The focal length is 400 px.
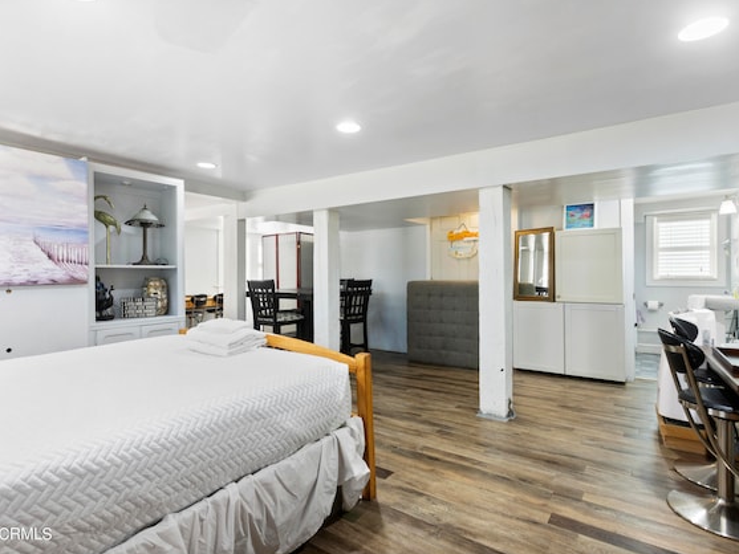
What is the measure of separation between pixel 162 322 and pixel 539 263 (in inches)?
167

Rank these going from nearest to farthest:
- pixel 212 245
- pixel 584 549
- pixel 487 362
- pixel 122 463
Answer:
1. pixel 122 463
2. pixel 584 549
3. pixel 487 362
4. pixel 212 245

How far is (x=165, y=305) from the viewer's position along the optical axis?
3.85m

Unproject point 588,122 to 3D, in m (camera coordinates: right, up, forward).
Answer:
(1.47, 1.04, 2.76)

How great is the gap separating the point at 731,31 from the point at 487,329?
2.31m

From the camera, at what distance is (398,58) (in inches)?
75.1

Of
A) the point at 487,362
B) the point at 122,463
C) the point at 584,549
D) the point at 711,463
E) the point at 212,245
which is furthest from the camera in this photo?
the point at 212,245

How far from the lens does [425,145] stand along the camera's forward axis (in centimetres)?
320

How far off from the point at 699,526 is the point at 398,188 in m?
3.04

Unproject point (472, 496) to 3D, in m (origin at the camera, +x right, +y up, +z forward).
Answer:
(0.57, -1.20, 2.24)

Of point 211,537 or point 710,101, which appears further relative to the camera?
point 710,101

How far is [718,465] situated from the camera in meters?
2.15

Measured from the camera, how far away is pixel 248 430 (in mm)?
1563

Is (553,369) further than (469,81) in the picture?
Yes

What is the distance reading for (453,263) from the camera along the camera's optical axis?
19.7 feet

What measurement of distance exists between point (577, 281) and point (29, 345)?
206 inches

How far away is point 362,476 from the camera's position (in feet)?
6.53

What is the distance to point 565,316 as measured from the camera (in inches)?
188

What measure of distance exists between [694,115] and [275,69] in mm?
2580

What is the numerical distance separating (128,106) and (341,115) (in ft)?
4.26

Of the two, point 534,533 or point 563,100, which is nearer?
point 534,533

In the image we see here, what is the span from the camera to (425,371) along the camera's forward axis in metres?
5.10

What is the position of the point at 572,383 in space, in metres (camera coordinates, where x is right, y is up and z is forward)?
(2.23, -1.17, 4.52)
